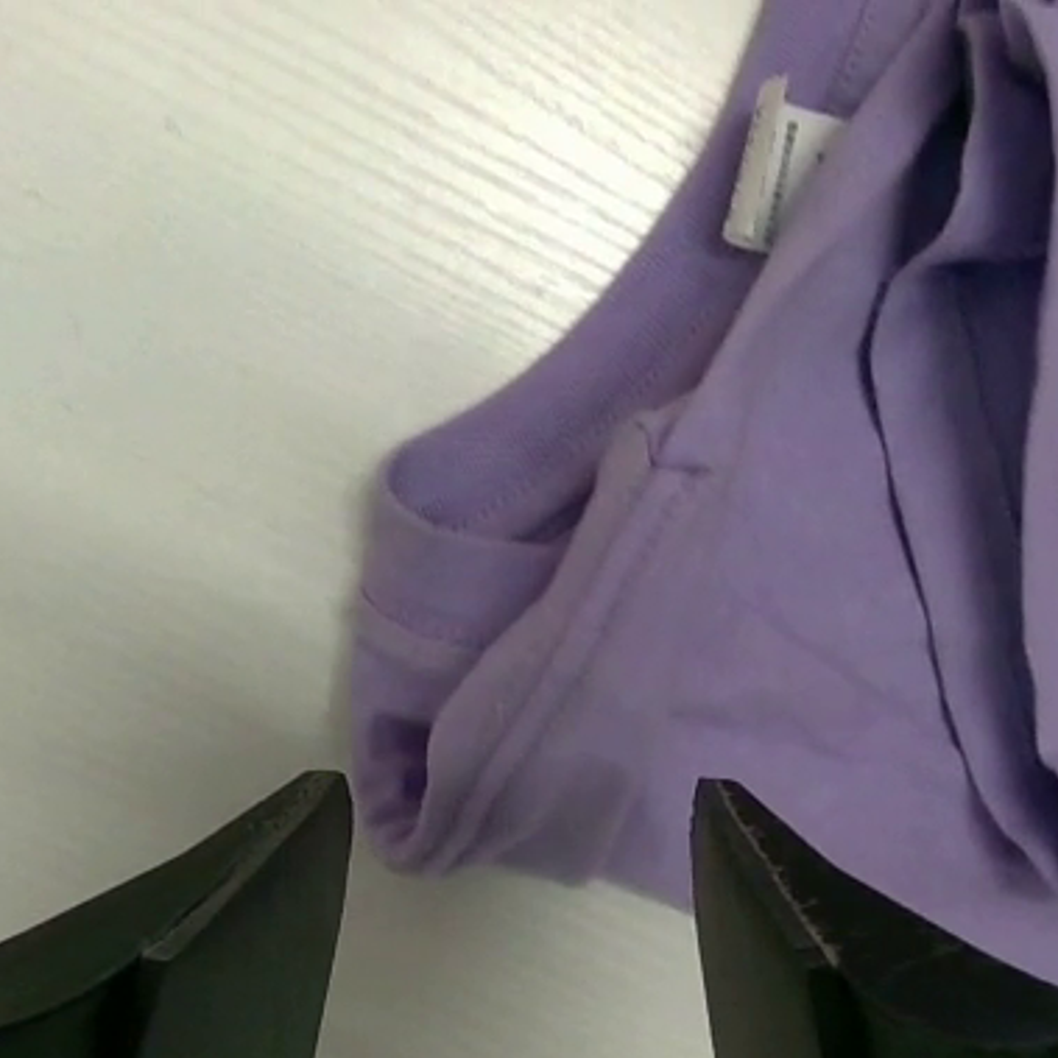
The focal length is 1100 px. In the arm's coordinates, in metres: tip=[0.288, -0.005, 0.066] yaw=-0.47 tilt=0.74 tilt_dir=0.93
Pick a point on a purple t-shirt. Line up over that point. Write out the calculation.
Purple t-shirt: at (1006, 526)
Spot straight below the gripper: (490, 743)
Offset right in the picture ≈ 0.097 m
Offset up in the picture ≈ 0.037 m
Picture right, in the arm's axes = (cos(yaw), sin(yaw)) = (cos(-0.47), sin(-0.47)) = (0.892, -0.453)
Picture up, in the arm's axes = (-sin(yaw), cos(yaw)) = (0.453, 0.892)
Move = offset right * picture right + offset up * picture up = 0.097 * (0.892, -0.453) + 0.037 * (0.453, 0.892) = (0.103, -0.011) m
New position = tip + move = (0.288, -0.005) + (0.103, -0.011) = (0.391, -0.016) m
Length of the move = sqrt(0.103^2 + (-0.011)^2) = 0.104 m
Lined up before moving (within 0.02 m)? 0.104 >= 0.02, so no
